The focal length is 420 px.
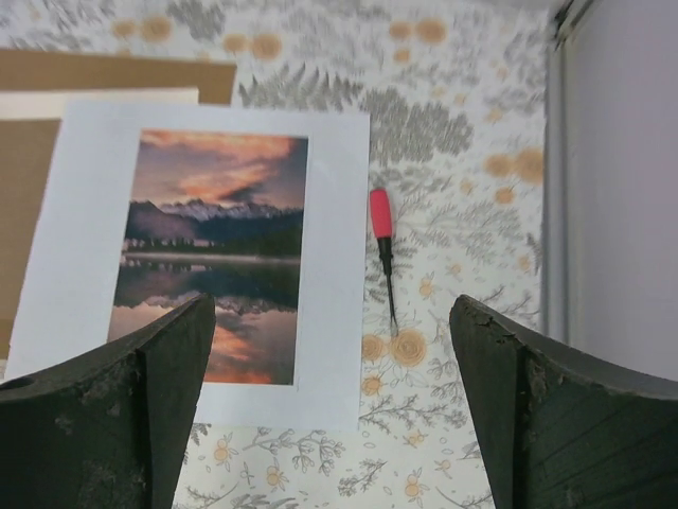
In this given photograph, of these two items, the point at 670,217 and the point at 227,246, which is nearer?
the point at 670,217

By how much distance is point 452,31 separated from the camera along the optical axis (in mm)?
538

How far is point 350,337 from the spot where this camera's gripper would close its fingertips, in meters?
0.30

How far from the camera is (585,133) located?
1.669 ft

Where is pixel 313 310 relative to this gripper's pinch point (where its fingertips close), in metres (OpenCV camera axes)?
(-0.024, 0.041, 0.300)

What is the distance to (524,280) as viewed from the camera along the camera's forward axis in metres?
0.46

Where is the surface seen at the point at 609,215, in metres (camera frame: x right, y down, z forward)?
(0.296, -0.044, 0.447)

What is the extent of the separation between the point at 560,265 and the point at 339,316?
0.872 feet

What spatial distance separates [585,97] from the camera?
1.701 feet

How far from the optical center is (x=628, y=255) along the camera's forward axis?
16.27 inches

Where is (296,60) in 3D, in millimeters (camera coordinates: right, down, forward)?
(-52, -247, 524)

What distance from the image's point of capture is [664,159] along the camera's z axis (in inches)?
14.97

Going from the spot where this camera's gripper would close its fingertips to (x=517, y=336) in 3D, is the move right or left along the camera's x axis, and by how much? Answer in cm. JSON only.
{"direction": "right", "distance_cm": 4.7}

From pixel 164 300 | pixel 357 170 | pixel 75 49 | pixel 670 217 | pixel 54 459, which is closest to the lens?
pixel 54 459

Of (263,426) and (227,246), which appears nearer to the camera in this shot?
(263,426)

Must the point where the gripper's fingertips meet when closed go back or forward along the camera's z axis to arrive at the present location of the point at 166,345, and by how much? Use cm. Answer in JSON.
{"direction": "back", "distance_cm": 4.2}

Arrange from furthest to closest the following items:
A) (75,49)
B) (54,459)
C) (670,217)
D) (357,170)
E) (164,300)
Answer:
(75,49) > (357,170) > (164,300) > (670,217) > (54,459)

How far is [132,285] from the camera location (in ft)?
1.49

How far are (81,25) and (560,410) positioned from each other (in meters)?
0.68

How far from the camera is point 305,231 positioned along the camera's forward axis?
18.49 inches

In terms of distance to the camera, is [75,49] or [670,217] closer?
[670,217]

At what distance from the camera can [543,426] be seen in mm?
86

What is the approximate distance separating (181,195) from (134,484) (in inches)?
16.85

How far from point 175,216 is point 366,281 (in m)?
0.23

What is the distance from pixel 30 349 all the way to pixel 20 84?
1.081ft

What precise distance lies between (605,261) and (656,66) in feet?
0.65

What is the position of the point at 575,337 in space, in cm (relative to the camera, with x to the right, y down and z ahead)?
(27.0, 9.2, 46.5)
